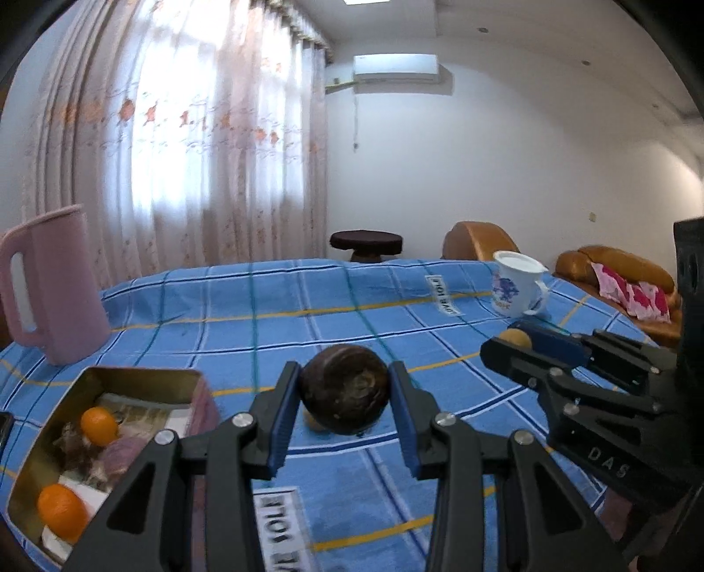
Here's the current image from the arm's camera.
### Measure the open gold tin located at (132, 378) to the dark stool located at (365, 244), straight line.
195.2 centimeters.

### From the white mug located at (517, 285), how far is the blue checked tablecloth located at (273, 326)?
38.8 centimeters.

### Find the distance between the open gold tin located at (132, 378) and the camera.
18.7 centimeters.

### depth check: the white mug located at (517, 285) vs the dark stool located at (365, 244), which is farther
The dark stool.

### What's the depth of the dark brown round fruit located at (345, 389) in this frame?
10.1 centimeters.

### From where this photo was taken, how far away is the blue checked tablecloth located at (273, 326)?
36.0 centimeters.

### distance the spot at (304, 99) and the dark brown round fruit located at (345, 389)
240.8 centimeters.

